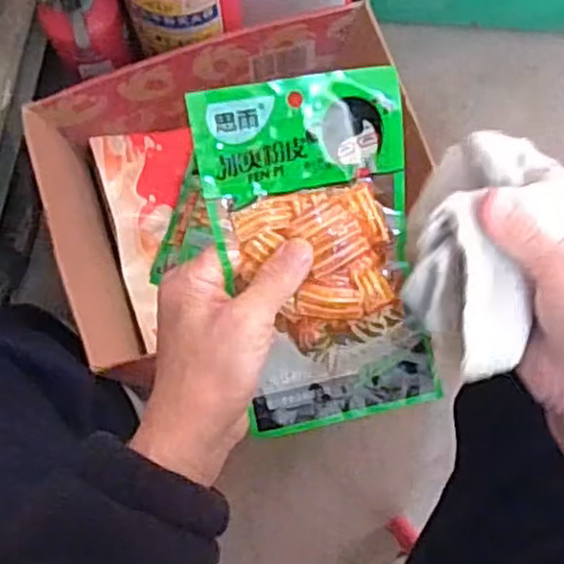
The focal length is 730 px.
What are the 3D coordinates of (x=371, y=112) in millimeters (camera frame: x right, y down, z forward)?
(43, -81, 345)

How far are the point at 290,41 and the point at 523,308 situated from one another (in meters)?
0.565

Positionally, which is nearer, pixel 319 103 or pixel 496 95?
pixel 319 103

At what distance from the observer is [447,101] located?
3.346 ft

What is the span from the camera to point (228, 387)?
0.335 metres

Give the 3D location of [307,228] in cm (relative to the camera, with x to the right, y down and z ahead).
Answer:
(1.3, -2.7, 36.4)

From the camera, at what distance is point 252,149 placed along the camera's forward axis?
0.348 m

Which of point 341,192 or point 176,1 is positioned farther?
point 176,1

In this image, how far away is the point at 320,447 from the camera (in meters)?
0.908

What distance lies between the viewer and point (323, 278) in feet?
1.210

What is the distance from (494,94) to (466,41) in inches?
3.38

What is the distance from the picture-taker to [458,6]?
0.976 metres

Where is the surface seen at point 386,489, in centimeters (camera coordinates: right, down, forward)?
(12.8, 25.1, 89.5)

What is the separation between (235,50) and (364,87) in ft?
1.674

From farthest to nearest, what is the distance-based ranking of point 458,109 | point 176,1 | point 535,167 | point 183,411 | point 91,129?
point 458,109 → point 91,129 → point 176,1 → point 535,167 → point 183,411

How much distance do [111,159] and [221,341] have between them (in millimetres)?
594

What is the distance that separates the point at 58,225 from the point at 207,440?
1.544 ft

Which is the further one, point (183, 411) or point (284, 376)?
point (284, 376)

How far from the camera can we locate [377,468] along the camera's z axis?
900 mm

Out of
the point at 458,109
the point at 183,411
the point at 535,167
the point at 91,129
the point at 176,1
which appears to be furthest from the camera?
the point at 458,109

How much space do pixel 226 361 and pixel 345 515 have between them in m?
0.622

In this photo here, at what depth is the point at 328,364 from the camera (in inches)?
15.00

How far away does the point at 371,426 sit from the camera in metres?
0.906
